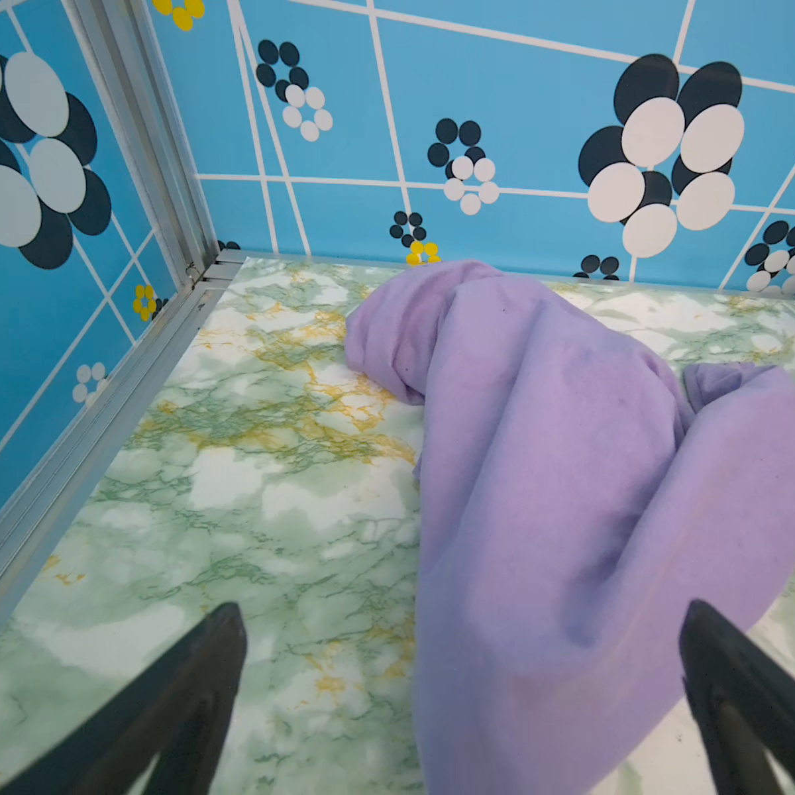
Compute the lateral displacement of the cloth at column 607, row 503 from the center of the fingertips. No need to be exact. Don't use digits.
Right seventy-five millimetres
